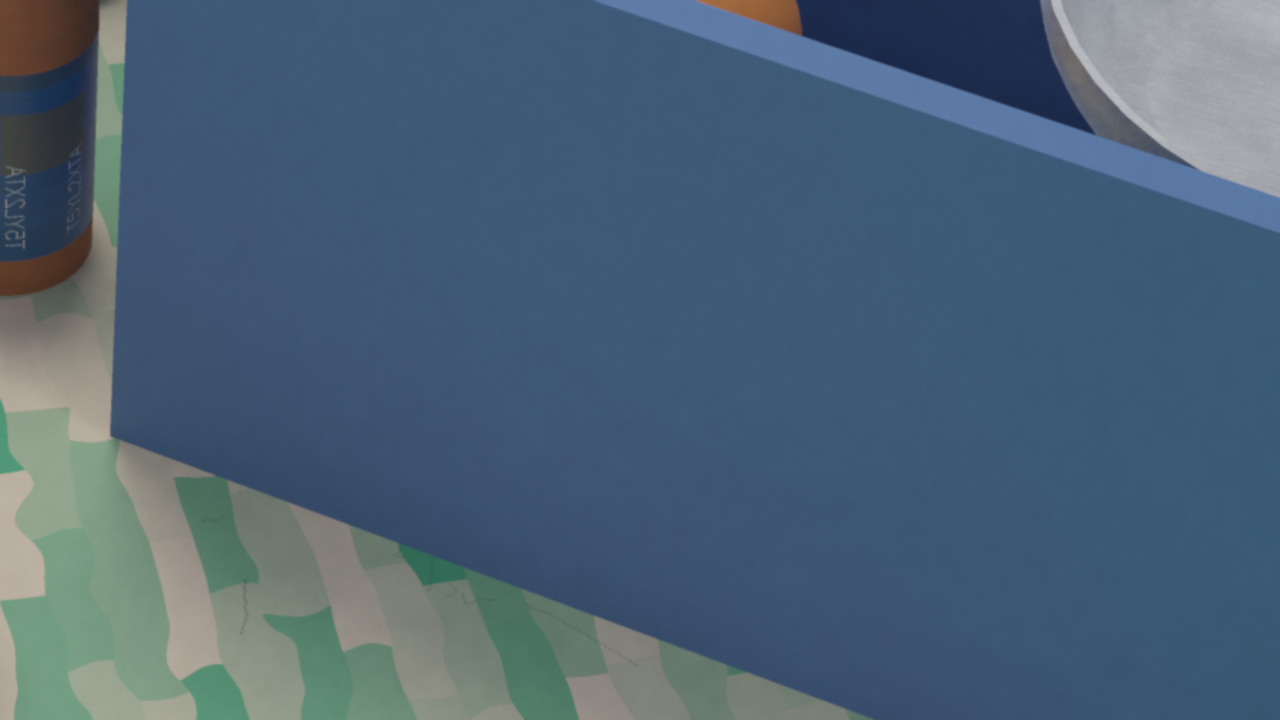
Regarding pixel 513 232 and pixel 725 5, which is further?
pixel 725 5

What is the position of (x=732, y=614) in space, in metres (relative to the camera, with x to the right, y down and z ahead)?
(0.027, 0.074, 0.931)

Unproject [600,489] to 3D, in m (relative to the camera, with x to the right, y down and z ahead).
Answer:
(-0.011, 0.037, 0.917)

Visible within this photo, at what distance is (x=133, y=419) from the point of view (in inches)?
38.10

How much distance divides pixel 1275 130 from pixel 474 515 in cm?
26.5

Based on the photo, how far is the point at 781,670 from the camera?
93.9cm

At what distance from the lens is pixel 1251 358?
80.6 cm

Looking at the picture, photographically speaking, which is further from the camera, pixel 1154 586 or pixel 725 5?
pixel 725 5

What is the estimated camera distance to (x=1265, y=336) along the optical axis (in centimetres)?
80.0

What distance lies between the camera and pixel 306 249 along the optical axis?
89.7 centimetres

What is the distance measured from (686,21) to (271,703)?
9.53 inches

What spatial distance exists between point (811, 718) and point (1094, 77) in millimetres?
205

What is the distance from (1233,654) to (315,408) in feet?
0.898

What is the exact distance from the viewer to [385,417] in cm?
92.9

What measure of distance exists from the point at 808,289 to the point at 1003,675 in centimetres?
14.0

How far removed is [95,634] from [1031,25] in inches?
15.92

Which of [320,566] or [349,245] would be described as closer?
[349,245]

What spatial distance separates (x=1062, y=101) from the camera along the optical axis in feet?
3.713

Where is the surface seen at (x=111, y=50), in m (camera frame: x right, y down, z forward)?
(-0.184, -0.108, 1.108)

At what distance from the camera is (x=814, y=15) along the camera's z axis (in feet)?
3.758

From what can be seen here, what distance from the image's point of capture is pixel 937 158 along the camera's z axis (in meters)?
0.800
